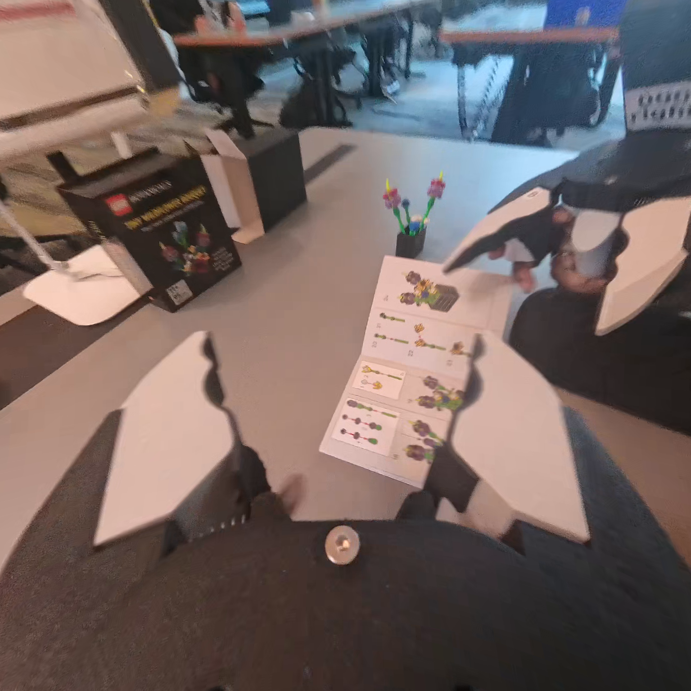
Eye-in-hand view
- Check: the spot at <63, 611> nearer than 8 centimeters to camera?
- yep
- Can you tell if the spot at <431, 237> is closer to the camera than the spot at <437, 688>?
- nope
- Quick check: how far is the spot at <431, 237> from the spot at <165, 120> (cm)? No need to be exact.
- 461 centimeters
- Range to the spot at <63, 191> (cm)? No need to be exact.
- 25 centimeters
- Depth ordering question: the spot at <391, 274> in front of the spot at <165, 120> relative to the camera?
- yep
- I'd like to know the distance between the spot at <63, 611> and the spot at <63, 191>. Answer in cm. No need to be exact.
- 34 centimeters
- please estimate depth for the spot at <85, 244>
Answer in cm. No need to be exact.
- 174 centimeters
